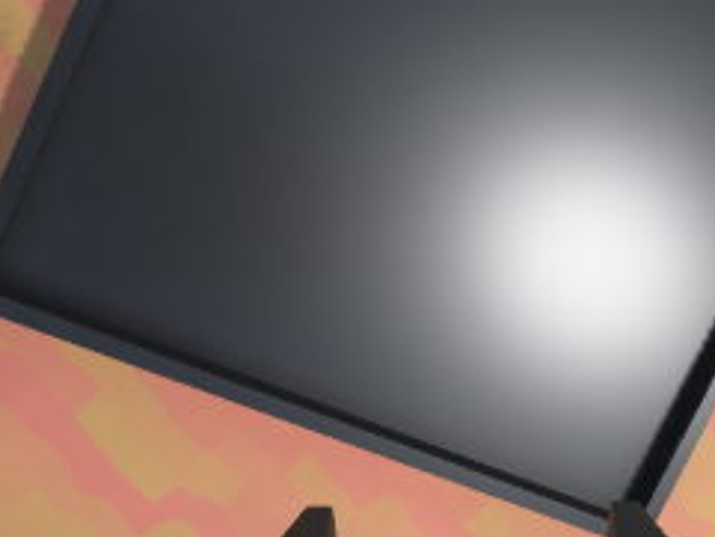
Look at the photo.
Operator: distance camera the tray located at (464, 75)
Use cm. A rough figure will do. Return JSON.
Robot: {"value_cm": 33}
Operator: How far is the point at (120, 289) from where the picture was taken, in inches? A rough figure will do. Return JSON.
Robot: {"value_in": 13}
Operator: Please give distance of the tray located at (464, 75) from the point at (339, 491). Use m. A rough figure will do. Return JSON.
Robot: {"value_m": 0.16}
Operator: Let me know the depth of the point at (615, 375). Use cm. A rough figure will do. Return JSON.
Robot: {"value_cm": 36}
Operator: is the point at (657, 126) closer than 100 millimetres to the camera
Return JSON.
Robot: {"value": false}
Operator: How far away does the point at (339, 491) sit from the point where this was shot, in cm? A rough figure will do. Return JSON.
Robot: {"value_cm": 36}
